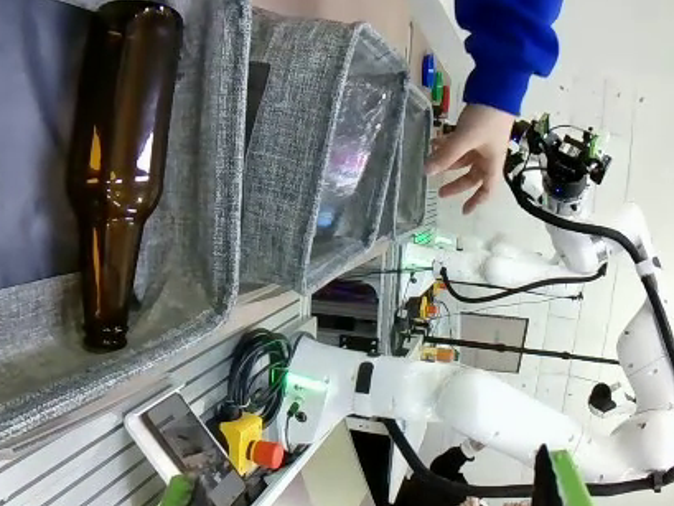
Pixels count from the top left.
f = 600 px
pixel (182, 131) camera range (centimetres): 37.0
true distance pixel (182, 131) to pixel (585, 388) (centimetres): 352.5
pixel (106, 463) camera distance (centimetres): 57.4
